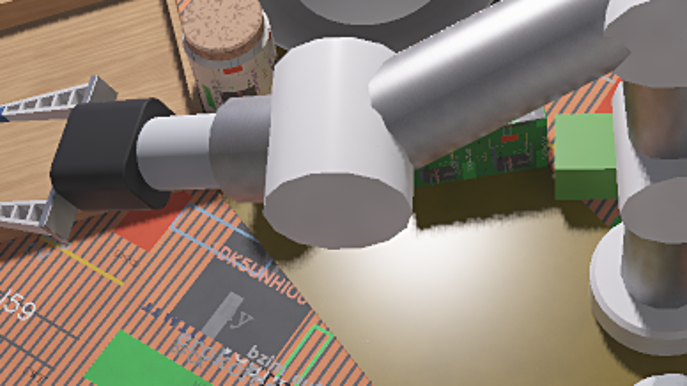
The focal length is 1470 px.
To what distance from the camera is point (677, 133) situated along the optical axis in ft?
2.958

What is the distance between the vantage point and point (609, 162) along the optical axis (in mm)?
1154

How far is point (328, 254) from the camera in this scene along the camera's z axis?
1193 mm

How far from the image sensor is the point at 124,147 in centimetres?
89.1

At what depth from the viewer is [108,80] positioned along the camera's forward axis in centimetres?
131.2

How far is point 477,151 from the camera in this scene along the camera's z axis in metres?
1.182

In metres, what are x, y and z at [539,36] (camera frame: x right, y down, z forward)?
(0.105, -0.084, 0.801)

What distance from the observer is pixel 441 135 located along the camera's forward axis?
2.664ft

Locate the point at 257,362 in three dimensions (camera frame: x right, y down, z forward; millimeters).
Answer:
(-67, 133, 1149)

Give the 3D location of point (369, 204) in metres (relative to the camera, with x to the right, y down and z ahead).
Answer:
(0.014, 0.006, 0.805)

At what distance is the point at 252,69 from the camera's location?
3.925 ft

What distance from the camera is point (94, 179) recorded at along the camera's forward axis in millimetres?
897

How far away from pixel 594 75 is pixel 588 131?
14.02 inches
